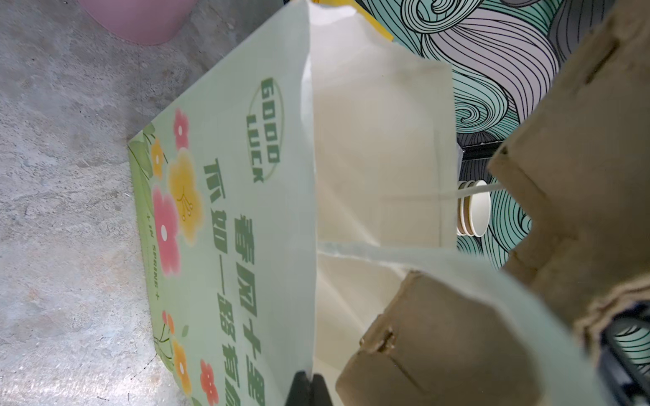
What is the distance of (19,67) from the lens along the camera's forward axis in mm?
223

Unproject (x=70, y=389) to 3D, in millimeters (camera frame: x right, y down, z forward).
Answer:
(-237, 161, 232)

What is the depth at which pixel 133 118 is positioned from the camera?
0.280 metres

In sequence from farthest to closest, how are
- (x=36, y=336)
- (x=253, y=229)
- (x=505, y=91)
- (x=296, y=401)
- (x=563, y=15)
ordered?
(x=505, y=91), (x=563, y=15), (x=36, y=336), (x=253, y=229), (x=296, y=401)

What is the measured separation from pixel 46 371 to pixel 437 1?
0.744 metres

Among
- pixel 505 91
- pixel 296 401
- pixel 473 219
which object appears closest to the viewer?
pixel 296 401

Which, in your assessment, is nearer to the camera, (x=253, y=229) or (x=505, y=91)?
(x=253, y=229)

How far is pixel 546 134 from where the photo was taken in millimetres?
89

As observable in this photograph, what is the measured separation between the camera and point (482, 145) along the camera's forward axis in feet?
2.956

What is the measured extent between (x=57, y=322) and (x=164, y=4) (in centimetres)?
27.8

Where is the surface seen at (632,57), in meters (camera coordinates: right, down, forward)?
(0.075, -0.033, 0.078)

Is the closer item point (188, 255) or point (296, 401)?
point (296, 401)

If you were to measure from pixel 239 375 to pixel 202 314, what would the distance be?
1.88 inches

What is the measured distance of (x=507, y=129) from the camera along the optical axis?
0.832 meters

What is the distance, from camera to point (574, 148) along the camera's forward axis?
0.276 feet

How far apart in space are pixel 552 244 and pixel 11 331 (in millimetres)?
363

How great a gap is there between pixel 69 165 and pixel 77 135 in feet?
0.086

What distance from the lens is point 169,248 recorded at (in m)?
0.207

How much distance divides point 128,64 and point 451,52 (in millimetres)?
624

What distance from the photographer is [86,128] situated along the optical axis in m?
0.252

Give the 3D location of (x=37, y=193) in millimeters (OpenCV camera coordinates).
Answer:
(-248, -8, 226)

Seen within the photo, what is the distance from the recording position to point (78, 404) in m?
0.236

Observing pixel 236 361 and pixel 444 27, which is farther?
pixel 444 27
